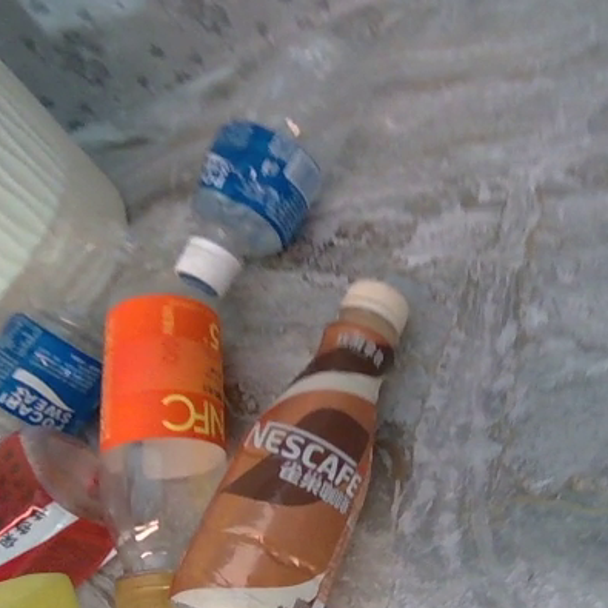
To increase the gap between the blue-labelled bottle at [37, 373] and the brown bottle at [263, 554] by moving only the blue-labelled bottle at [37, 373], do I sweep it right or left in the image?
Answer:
left
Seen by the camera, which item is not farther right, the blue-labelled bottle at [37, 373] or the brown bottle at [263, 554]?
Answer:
the blue-labelled bottle
